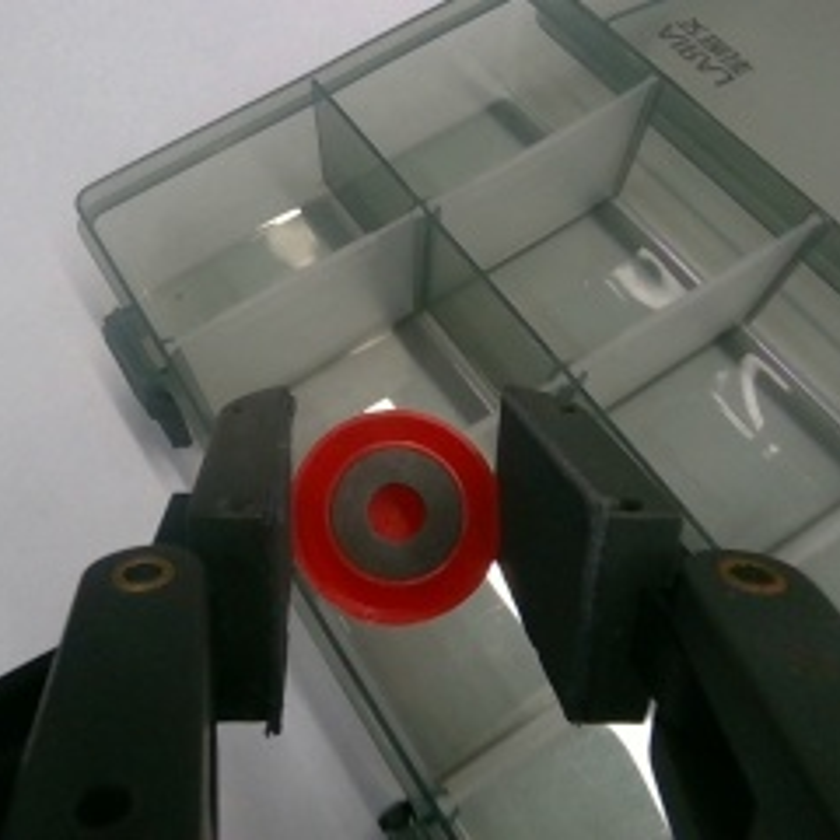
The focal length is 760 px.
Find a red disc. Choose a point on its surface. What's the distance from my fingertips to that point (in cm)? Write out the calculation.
Where the fingertips would meet: at (384, 463), depth: about 11.2 cm
Red disc: at (383, 600), depth: about 8.6 cm
Forward = object depth - fingertip depth = 8.6 - 11.2 = -2.6 cm
Right of the fingertips: about -0.2 cm
Down from the fingertips: about 1.4 cm
Distance = sqrt(forward^2 + right^2 + down^2) = sqrt((-2.6)^2 + (-0.2)^2 + 1.4^2) = 3.0 cm
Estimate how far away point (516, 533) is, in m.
0.089
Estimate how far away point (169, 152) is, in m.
0.174
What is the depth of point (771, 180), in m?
0.159
